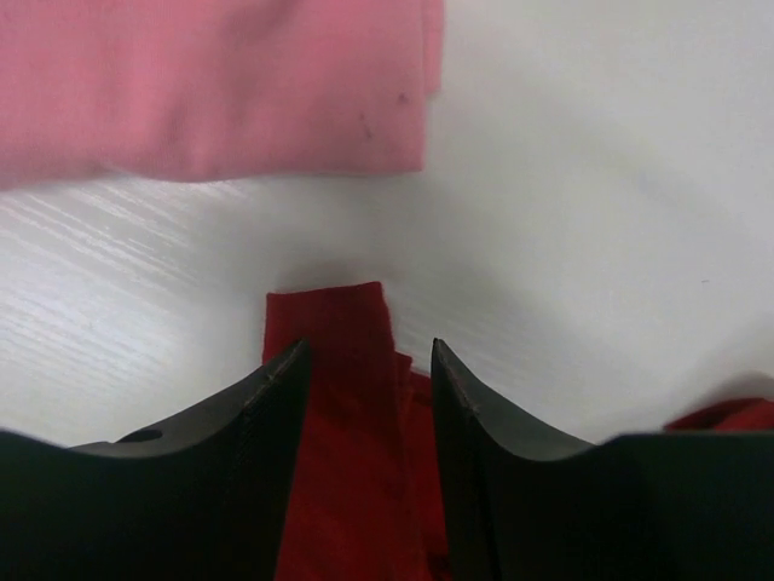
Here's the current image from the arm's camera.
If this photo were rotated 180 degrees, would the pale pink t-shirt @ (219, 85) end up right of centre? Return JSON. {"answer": "yes"}
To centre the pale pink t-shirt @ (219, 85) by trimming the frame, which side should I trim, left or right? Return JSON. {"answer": "right"}
